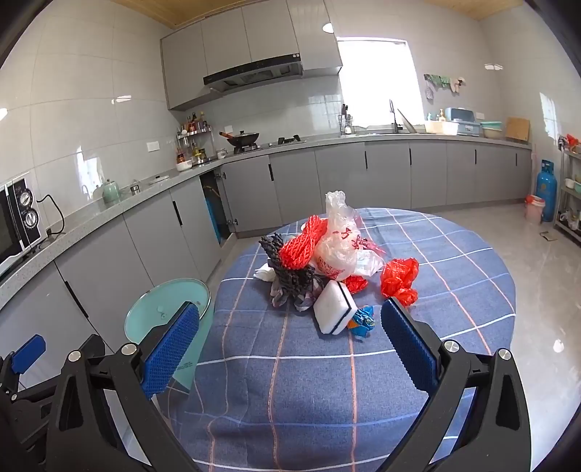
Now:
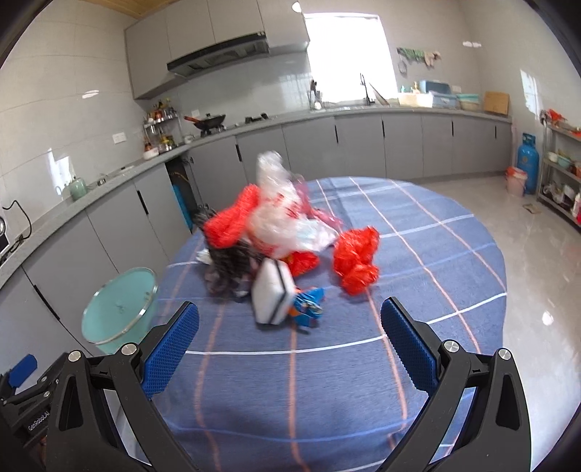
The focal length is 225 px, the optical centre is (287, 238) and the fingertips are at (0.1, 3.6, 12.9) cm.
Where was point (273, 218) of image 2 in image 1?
[341, 248]
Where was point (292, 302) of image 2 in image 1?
[352, 316]
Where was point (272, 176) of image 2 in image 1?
[340, 212]
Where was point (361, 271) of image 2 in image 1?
[404, 294]
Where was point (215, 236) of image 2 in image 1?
[289, 260]
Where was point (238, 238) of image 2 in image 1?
[308, 262]
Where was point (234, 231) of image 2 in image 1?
[305, 256]
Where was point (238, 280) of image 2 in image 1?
[301, 297]
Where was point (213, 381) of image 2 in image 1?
[285, 381]
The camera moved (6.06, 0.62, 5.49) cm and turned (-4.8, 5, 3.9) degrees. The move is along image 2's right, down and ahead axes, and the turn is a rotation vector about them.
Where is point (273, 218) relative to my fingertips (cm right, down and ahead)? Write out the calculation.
In image 1: (341, 248)
Lens distortion: small
Without the rotation = (341, 248) rotated by (4.8, -5, -3.9) degrees = (321, 226)
Shift in x = 321 - 273 = 48 px
Pixels from centre = 321 - 287 = 34 px
Depth = (focal length · move right - pixels from centre · move ahead) / shift = (225 · 6.06 - 34 · 5.49) / 48 = (1363.5 - 186.66) / 48 = 1176.84 / 48 = 24.5 cm
Right of the camera = (x - centre x) · depth / focal length = (273 - 287) · 24.5 / 225 = -1.5 cm
Down from the camera = (y - centre y) · depth / focal length = (218 - 238) · 24.5 / 225 = -2.2 cm
Offset = (right, down, depth) - fingertips = (-1.5, -2.2, 24.5) - (0.1, 3.6, 12.9) = (-1.6, -5.8, 11.6) cm
Between the fingers? no
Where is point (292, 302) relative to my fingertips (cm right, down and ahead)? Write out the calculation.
In image 1: (352, 316)
Lens distortion: too large to triangulate
Depth ≈ 22.9 cm
Right of the camera ≈ 0.5 cm
Down from the camera ≈ 6.7 cm
Offset = (right, down, depth) - fingertips = (0.5, 6.7, 22.9) - (0.1, 3.6, 12.9) = (0.4, 3.1, 10.0) cm
Between the fingers? no
